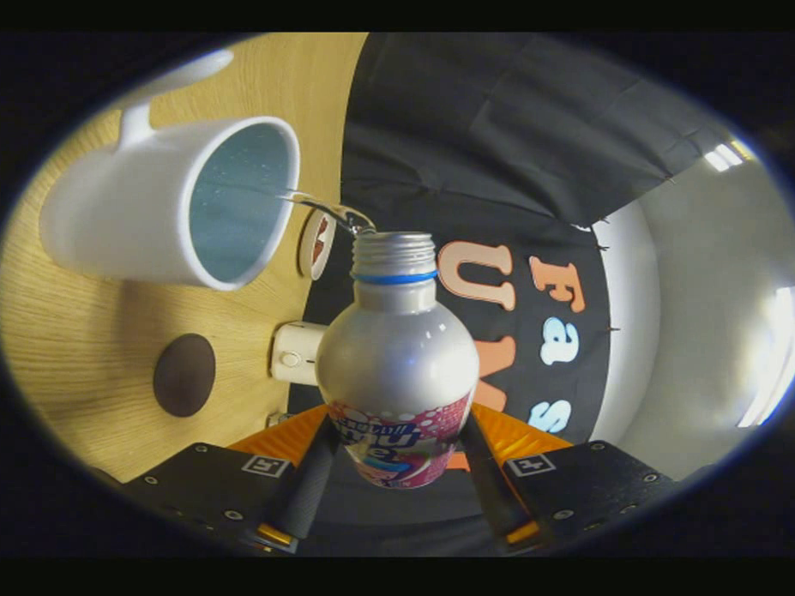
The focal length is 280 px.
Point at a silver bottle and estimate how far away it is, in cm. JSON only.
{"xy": [398, 364], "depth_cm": 8.8}
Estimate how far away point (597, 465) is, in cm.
6.0
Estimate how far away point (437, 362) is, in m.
0.09
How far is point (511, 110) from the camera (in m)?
0.55
